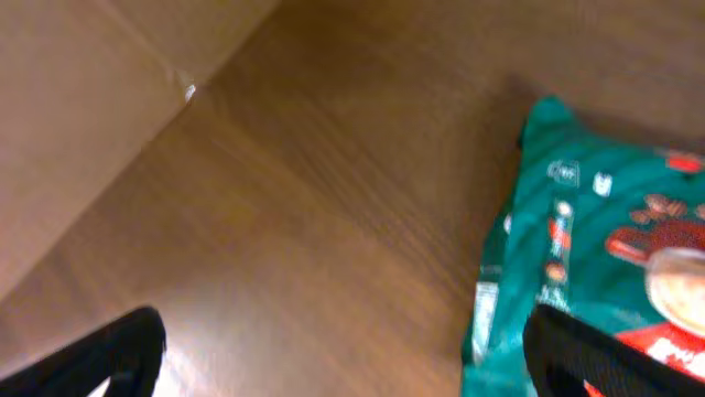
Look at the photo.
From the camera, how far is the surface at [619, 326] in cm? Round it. The camera is 19 cm from the surface at [619, 326].
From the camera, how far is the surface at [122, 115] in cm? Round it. The camera is 35 cm from the surface at [122, 115].
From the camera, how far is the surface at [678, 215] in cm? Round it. The camera is 21 cm from the surface at [678, 215].
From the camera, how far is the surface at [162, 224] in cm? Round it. The camera is 35 cm from the surface at [162, 224].
